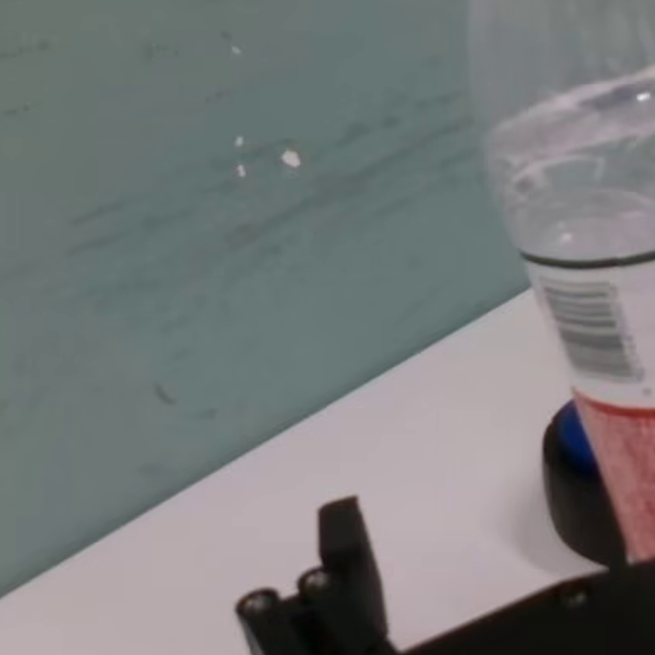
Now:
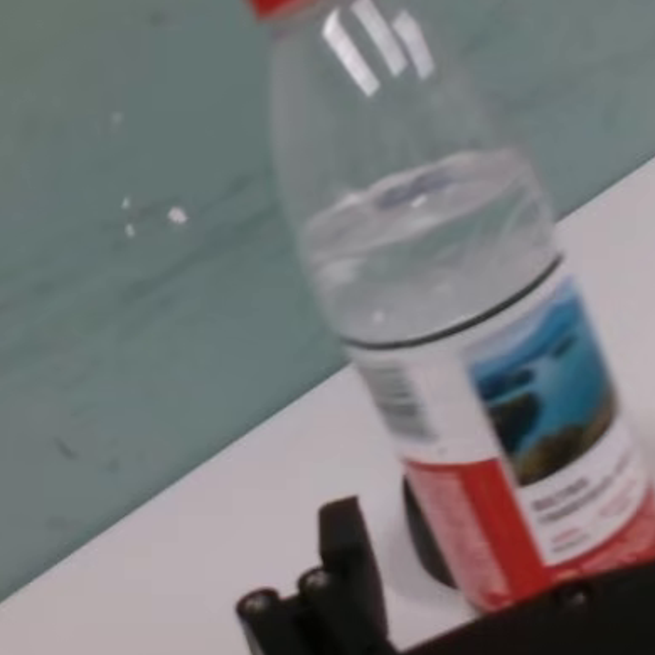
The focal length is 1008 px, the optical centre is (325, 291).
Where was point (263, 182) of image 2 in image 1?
[382, 128]
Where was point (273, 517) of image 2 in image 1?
[387, 479]
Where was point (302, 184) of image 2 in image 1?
[502, 77]
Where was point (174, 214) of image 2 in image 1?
[288, 158]
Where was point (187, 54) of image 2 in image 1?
out of view
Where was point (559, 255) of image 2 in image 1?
out of view
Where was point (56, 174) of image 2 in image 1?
[171, 107]
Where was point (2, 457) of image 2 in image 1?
[103, 400]
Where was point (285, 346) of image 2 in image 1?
[395, 304]
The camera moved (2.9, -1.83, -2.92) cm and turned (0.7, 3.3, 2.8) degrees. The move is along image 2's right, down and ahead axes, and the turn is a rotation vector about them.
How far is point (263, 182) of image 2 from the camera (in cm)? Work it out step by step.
Match in image 1: (382, 128)
Lens distortion: small
Corrected for the turn = (382, 128) rotated by (-0.7, -3.3, -2.8) degrees = (316, 140)
Disparity in x = 316 - 263 = 53 px
Pixels from centre = 316 - 325 = -9 px
Depth = (focal length * move right - pixels from centre * move ahead) / disparity = (1008 * 2.9 - (-9) * (-2.92)) / 53 = (2923.2 - 26.28) / 53 = 2896.92 / 53 = 54.7 cm
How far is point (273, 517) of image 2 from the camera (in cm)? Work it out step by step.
Match in image 1: (387, 479)
Lens distortion: small
Corrected for the turn = (387, 479) rotated by (-0.7, -3.3, -2.8) degrees = (338, 490)
Disparity in x = 338 - 273 = 65 px
Pixels from centre = 338 - 325 = 13 px
Depth = (focal length * move right - pixels from centre * move ahead) / disparity = (1008 * 2.9 - 13 * (-2.92)) / 65 = (2923.2 - (-37.96)) / 65 = 2961.16 / 65 = 45.6 cm
